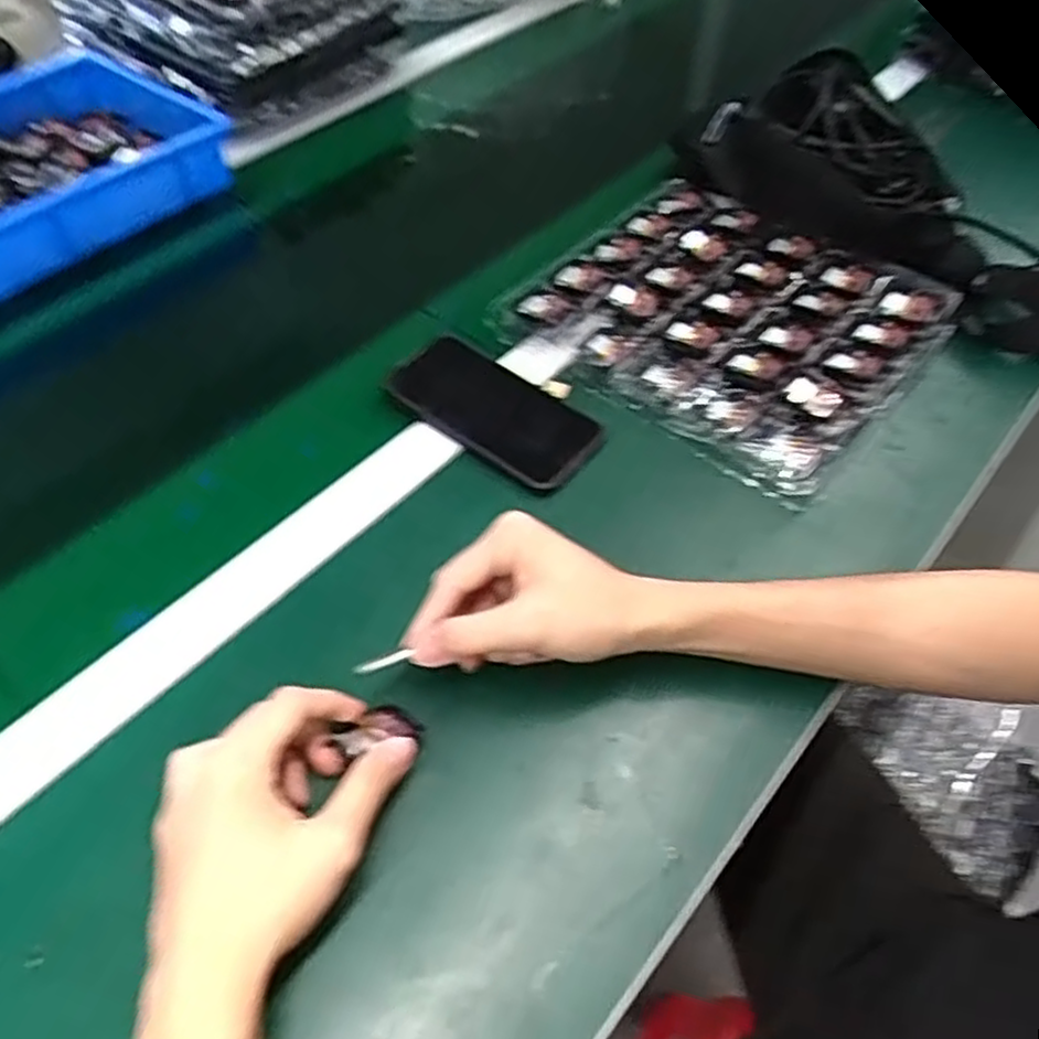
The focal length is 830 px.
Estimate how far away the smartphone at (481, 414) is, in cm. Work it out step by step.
Opposite edges: (407, 361), (581, 467)
Real span parallel to the image plane ≈ 15.0 cm
Apparent span = √((581 - 407)² + (467 - 361)²) = 204 px
Depth = focal length · real span / apparent span = 830 · 15.0 / 204 = 61.0 cm
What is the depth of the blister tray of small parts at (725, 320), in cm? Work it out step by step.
Opposite edges: (494, 326), (956, 294)
Real span parallel to the image plane ≈ 36.4 cm
Apparent span = √((956 - 494)² + (326 - 294)²) = 463 px
Depth = focal length · real span / apparent span = 830 · 36.4 / 463 = 65.3 cm
